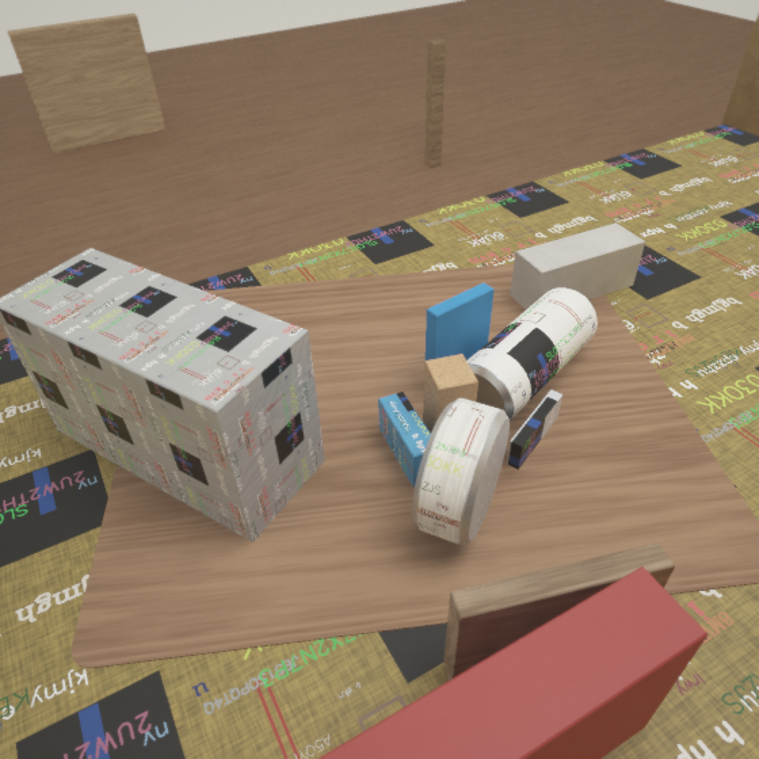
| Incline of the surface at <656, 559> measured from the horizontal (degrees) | 0 |
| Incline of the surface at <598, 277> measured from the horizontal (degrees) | 90 |
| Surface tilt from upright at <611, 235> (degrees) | 90 |
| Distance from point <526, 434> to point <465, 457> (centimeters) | 10 |
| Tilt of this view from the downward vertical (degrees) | 48 |
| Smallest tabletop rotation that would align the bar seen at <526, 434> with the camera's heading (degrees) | 38 |
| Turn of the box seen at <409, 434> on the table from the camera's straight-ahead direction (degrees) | 21 |
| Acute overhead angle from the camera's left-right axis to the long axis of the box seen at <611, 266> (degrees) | 25 |
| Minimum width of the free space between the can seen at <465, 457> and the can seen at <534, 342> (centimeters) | 3 |
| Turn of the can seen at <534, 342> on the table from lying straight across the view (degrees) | 49 |
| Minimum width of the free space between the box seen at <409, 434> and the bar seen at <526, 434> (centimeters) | 5 |
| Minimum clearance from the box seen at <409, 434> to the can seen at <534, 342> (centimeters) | 4 |
